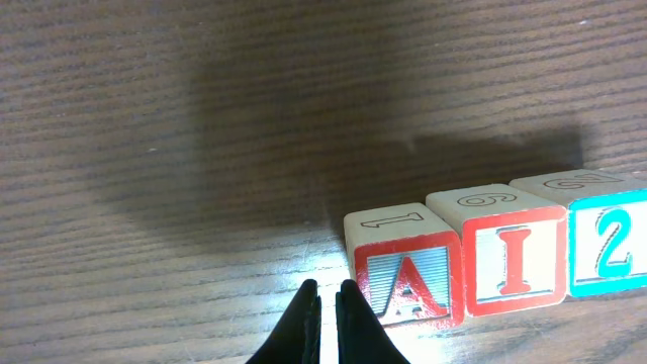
Question: Checking: how far is the spot at (x=289, y=53) from my camera right now? Reply in plain English.
Answer: Its depth is about 10.7 cm.

Question: which one is more distant the spot at (x=433, y=287) or the spot at (x=211, y=307)
Reply in plain English.
Answer: That's the spot at (x=211, y=307).

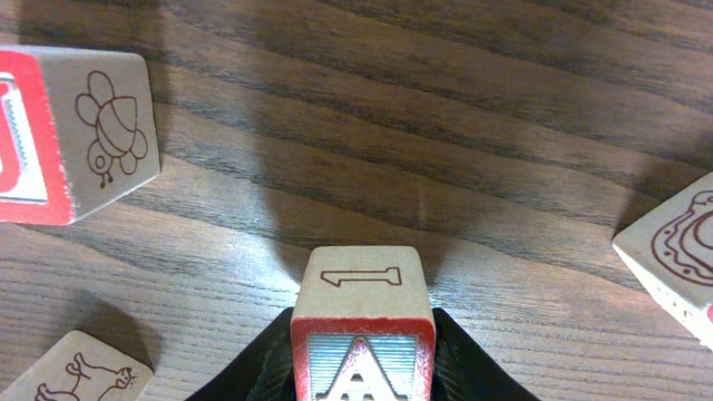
Question: Checking: how far is the spot at (x=545, y=231) from my camera right now? Reply in plain English.
Answer: Its depth is about 9.6 cm.

